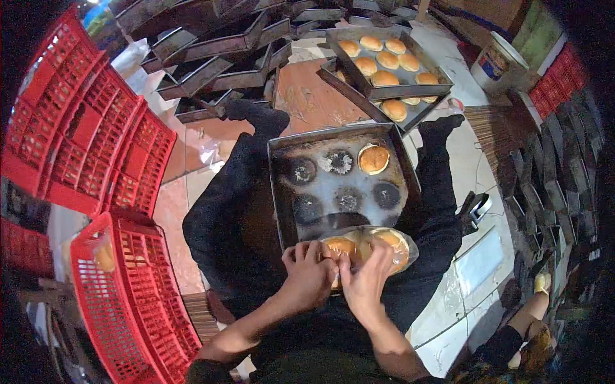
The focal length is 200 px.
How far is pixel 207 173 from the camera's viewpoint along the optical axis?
23.46 inches

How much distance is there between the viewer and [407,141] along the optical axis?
61.8 cm

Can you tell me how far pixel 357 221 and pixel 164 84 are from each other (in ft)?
2.703

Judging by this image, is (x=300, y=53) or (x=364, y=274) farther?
(x=300, y=53)

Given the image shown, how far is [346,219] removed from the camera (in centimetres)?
54.3

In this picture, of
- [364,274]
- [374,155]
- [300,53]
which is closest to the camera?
[364,274]

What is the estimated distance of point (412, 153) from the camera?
0.598 meters

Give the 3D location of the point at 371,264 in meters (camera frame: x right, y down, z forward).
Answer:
(0.098, 0.107, 0.282)

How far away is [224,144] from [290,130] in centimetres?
22.2

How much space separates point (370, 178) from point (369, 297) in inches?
14.82

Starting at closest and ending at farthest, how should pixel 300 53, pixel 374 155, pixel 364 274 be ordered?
pixel 364 274 < pixel 374 155 < pixel 300 53

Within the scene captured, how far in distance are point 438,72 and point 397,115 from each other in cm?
34.1

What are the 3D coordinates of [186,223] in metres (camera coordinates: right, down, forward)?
(-0.277, 0.064, 0.394)

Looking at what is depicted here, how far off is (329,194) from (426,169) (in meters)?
0.333

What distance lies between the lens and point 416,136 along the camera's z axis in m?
0.620

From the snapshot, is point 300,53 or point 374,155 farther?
point 300,53

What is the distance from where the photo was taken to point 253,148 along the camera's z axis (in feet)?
1.722

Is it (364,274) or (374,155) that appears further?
(374,155)

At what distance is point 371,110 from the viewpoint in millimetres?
611

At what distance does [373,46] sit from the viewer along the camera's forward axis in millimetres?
663

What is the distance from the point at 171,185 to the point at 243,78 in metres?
0.439

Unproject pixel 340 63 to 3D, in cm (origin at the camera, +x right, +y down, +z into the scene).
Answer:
(13.2, -51.8, 65.9)

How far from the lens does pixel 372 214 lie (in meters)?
0.542
